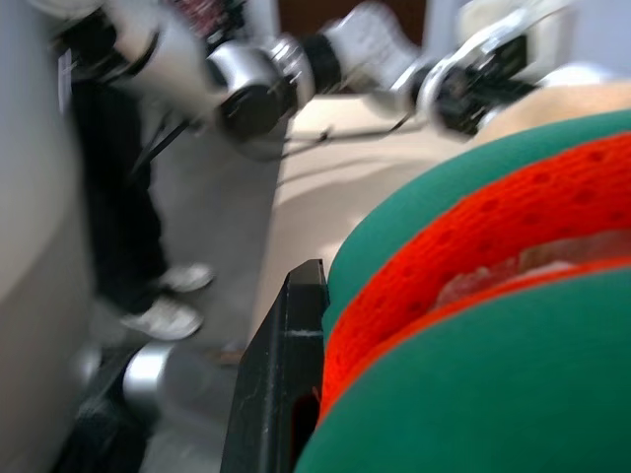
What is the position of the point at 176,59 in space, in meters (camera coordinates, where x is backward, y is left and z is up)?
(-0.280, 0.097, 0.128)

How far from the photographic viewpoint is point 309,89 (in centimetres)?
34.5

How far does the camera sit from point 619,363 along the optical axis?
0.045 metres

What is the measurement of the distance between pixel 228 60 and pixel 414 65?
166mm

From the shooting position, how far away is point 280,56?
1.082ft

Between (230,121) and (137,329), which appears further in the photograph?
(137,329)

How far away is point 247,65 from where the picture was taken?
0.313m

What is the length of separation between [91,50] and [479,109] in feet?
0.875

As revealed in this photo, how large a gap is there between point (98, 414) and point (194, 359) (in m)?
0.093

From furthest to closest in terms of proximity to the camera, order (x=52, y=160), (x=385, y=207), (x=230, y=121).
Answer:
(x=230, y=121) > (x=52, y=160) > (x=385, y=207)

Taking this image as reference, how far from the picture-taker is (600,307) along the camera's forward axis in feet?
0.157

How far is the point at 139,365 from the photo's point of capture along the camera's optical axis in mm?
351

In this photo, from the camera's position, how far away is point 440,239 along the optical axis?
0.199 ft

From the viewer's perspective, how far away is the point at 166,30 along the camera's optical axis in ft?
0.881

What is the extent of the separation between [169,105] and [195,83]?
2.8 centimetres

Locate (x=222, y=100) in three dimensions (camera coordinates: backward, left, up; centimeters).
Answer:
(-30.8, 7.0, 10.8)

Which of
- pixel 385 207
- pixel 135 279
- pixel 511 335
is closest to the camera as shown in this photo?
pixel 511 335

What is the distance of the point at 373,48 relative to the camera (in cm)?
35.3

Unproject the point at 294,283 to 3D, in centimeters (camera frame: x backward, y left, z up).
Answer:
(-7.7, 0.3, -0.9)

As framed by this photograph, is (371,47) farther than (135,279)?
No

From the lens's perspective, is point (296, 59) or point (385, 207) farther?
point (296, 59)

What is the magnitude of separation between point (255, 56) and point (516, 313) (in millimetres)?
321
